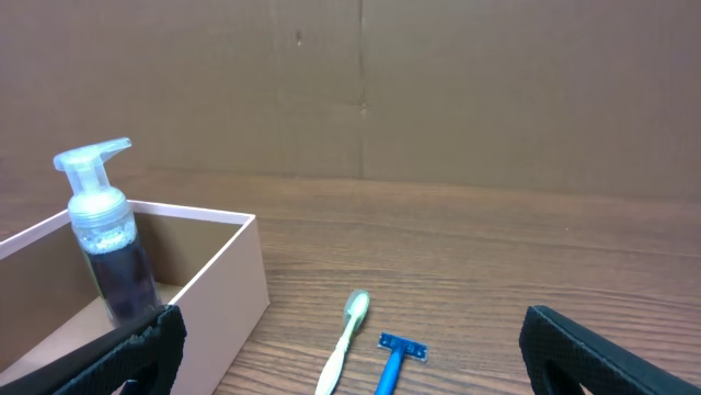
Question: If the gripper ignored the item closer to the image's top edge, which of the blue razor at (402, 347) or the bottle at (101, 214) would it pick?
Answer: The blue razor

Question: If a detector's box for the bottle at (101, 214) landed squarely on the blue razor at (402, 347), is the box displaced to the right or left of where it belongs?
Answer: Right

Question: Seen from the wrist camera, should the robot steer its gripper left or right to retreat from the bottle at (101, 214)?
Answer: Right

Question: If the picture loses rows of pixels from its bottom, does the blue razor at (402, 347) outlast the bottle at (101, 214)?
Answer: No

